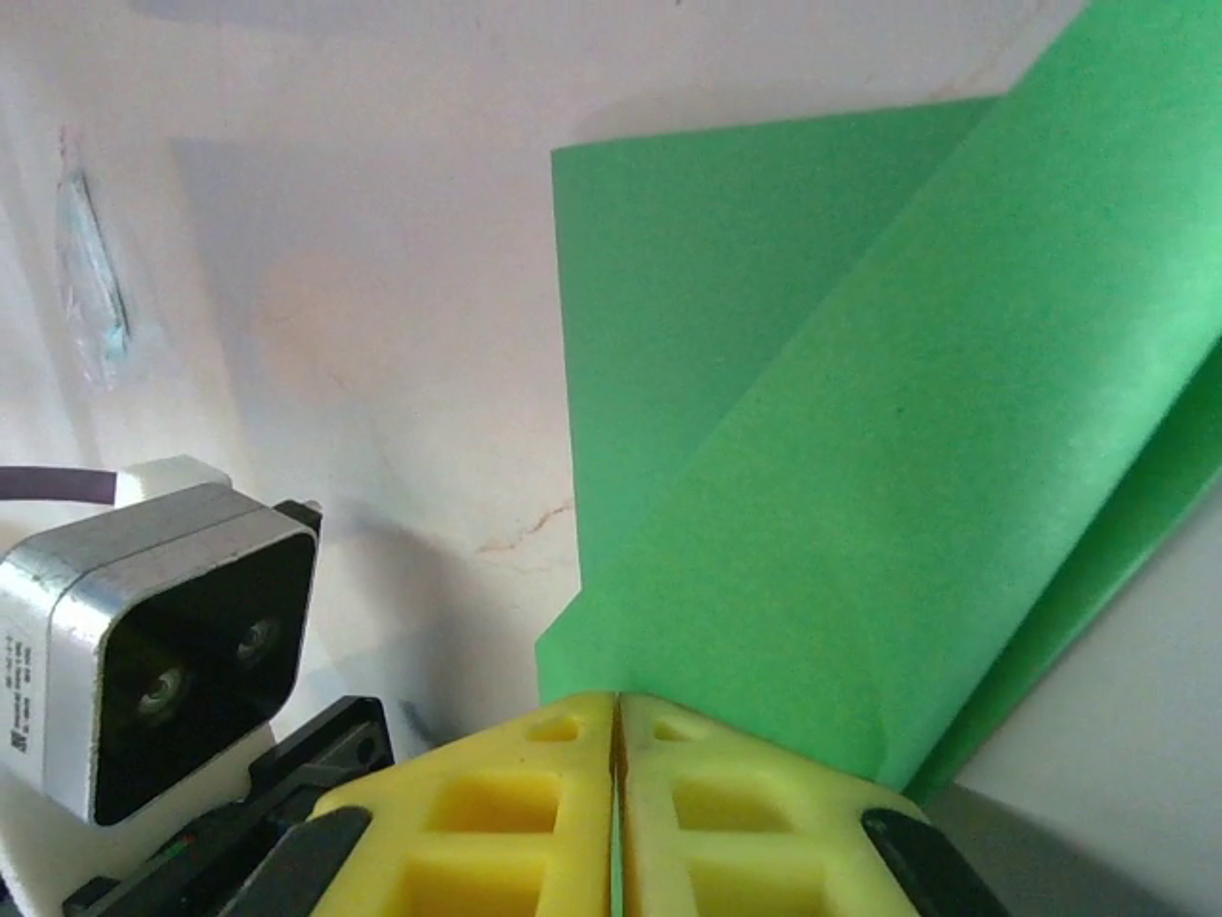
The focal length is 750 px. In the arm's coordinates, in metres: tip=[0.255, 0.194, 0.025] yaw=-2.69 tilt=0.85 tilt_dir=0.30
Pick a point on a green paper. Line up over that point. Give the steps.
Green paper: pixel (846, 554)
Where the gripper would land: (700, 678)
Offset right in the image: about 0.024 m
Offset up in the image: about 0.032 m
Image right, in the arm's axes = (cos(yaw), sin(yaw)) = (cos(-2.69), sin(-2.69)) = (-0.900, -0.436)
Image up, in the arm's axes = (-sin(yaw), cos(yaw)) = (0.436, -0.900)
Move = offset right * image right + offset up * image up = 0.024 * (-0.900, -0.436) + 0.032 * (0.436, -0.900) = (-0.008, -0.039) m
Goal = tip + move = (0.255, 0.194) + (-0.008, -0.039) = (0.247, 0.155) m
Distance to move = sqrt((-0.008)^2 + (-0.039)^2) = 0.040 m
Lined up already (within 0.02 m)? 0.040 >= 0.02, so no
